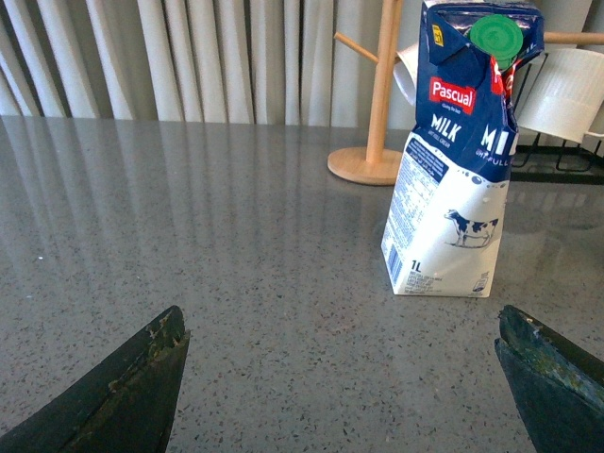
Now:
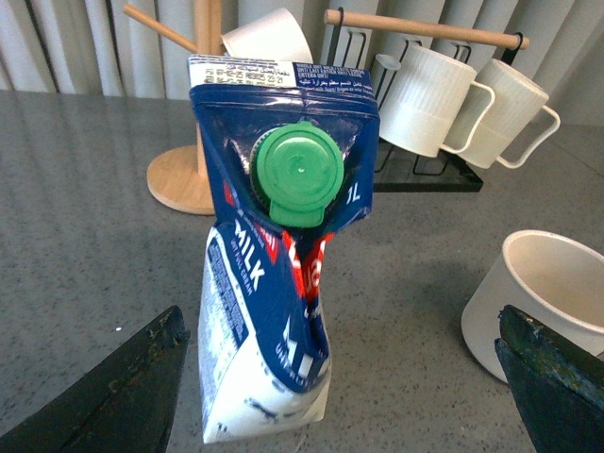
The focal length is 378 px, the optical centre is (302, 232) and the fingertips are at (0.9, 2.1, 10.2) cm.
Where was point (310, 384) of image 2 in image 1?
[503, 164]
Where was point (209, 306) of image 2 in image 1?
[408, 180]
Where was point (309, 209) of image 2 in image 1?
[501, 59]
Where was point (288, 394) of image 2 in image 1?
[484, 184]
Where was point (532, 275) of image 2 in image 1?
out of view
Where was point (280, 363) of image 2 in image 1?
[480, 158]
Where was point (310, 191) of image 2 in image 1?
[502, 48]
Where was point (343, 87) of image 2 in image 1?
[517, 5]
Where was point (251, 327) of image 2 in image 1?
[451, 163]
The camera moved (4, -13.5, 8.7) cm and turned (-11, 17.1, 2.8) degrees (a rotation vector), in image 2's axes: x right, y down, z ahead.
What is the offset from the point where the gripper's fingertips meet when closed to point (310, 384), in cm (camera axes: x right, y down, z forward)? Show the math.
Match in image 1: (503, 164)
Lens distortion: small
Without the rotation = (503, 164) rotated by (11, -17.1, -2.8) degrees = (376, 90)
Parallax in y = 90 - 384 = -294 px
Pixels from centre = 90 - 232 = -142 px
Depth = (focal length * move down - pixels from centre * move ahead) / parallax = (378 * (-13.5) - (-142) * 8.7) / (-294) = (-5103 - (-1235.4)) / (-294) = -3867.6 / (-294) = 13.2 cm
Right of the camera = (x - centre x) * depth / focal length = (310 - 302) * 13.2 / 378 = 0.3 cm
Down from the camera = (y - centre y) * depth / focal length = (384 - 232) * 13.2 / 378 = 5.3 cm
Offset = (right, down, depth) - fingertips = (0.3, 5.3, 13.2) - (0.9, 2.1, 10.2) = (-0.6, 3.2, 3.0) cm
Between the fingers? no
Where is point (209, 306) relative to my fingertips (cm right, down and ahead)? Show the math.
Match in image 1: (408, 180)
Lens distortion: small
Without the rotation = (408, 180) rotated by (11, -17.1, -2.8) degrees = (290, 104)
Parallax in y = 104 - 306 = -202 px
Pixels from centre = 104 - 232 = -128 px
Depth = (focal length * move down - pixels from centre * move ahead) / parallax = (378 * (-13.5) - (-128) * 8.7) / (-202) = (-5103 - (-1113.6)) / (-202) = -3989.4 / (-202) = 19.7 cm
Right of the camera = (x - centre x) * depth / focal length = (209 - 302) * 19.7 / 378 = -4.8 cm
Down from the camera = (y - centre y) * depth / focal length = (306 - 232) * 19.7 / 378 = 3.9 cm
Offset = (right, down, depth) - fingertips = (-4.8, 3.9, 19.7) - (0.9, 2.1, 10.2) = (-5.7, 1.8, 9.5) cm
Between the fingers? no
